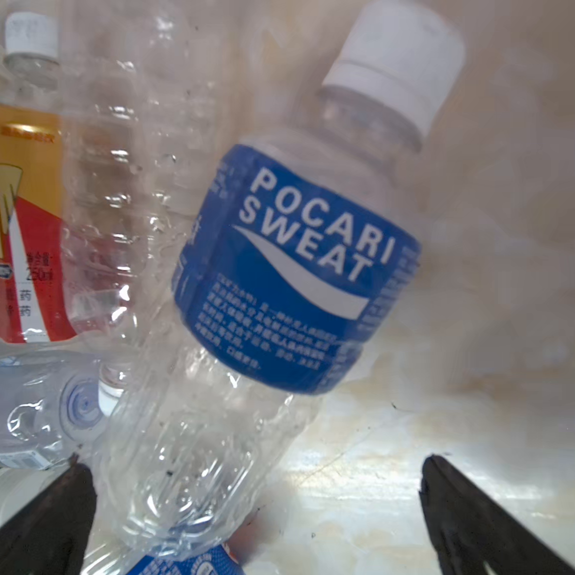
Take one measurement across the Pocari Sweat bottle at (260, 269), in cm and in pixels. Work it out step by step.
Real span ≈ 5.5 cm
Edge pixels: (189, 239), (381, 321)
Apparent span = sqrt((381 - 189)^2 + (321 - 239)^2) = 209 px
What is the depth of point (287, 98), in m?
0.135
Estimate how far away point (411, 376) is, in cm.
12.3
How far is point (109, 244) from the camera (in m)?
0.131
